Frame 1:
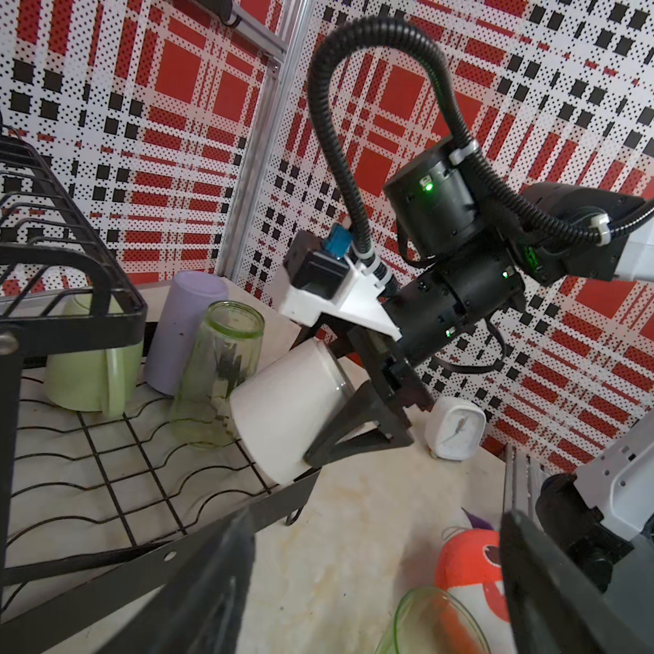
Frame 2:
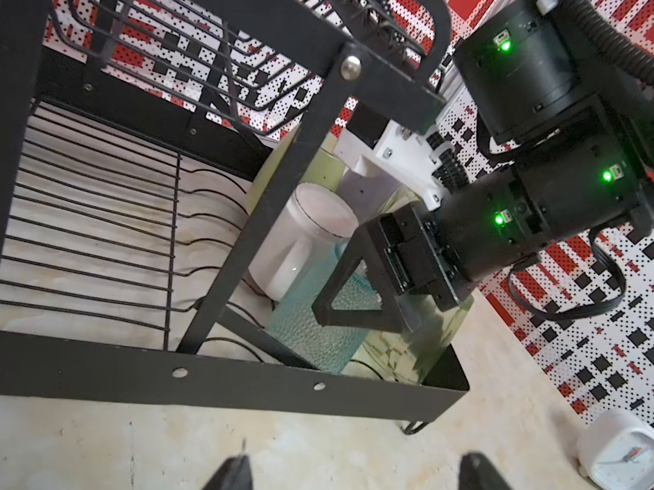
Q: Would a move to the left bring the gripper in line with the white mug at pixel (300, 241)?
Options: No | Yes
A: Yes
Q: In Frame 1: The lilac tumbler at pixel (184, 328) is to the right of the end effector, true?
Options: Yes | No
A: No
